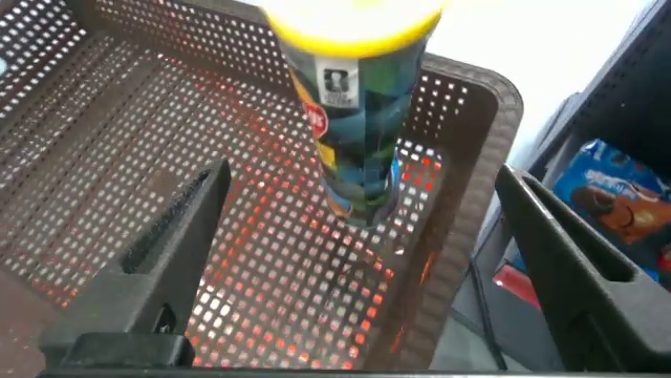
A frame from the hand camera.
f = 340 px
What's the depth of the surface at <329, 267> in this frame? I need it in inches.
12
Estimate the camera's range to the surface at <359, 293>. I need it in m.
0.29
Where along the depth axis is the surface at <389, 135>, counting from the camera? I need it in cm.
17
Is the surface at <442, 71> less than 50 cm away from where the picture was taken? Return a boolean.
True
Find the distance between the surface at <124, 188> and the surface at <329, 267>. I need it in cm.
24
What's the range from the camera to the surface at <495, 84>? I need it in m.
0.26
